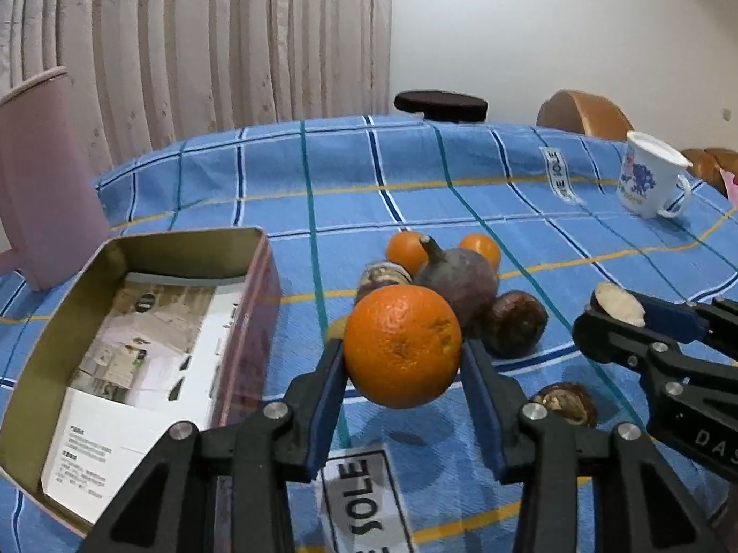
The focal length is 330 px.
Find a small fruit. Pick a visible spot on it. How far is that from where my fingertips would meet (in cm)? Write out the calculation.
Where the fingertips would meet: pixel (401, 349), depth ≈ 13.1 cm
Small fruit: pixel (403, 333), depth ≈ 10.3 cm
Forward = object depth - fingertip depth = 10.3 - 13.1 = -2.8 cm
Right of the fingertips ≈ 0.1 cm
Down from the fingertips ≈ -1.3 cm
Straight-line distance = √(forward² + right² + down²) = √((-2.8)² + 0.1² + (-1.3)²) = 3.1 cm
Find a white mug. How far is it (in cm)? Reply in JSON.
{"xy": [653, 166], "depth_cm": 31.4}
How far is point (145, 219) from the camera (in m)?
0.29
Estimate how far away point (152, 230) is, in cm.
27.7
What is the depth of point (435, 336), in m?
0.11
